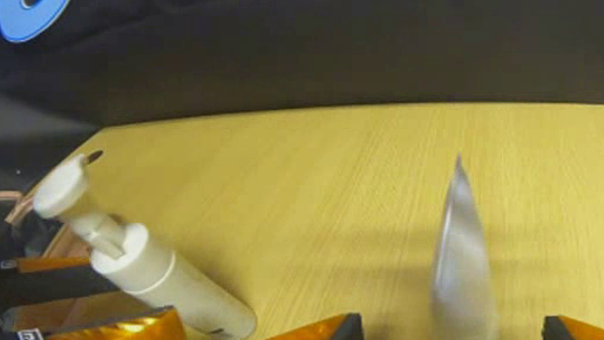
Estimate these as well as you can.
From where this photo was taken, how far away is point column 548, row 82? [mm] Just the number.
360

camera to the table seen at column 586, row 270 longer than camera to point column 406, row 136? (Y/N)
N

Based on this photo, what's the distance between the table seen at column 586, row 270 and point column 211, row 85? [mm] Just the number.
567

What's the depth of point column 211, row 85 in this frame? [mm] Just the number.
552

Figure out whether point column 380, row 325 or point column 284, row 256 is nearer the camera.
point column 380, row 325

Depth reading at point column 433, row 45? [mm] Just the number.
384

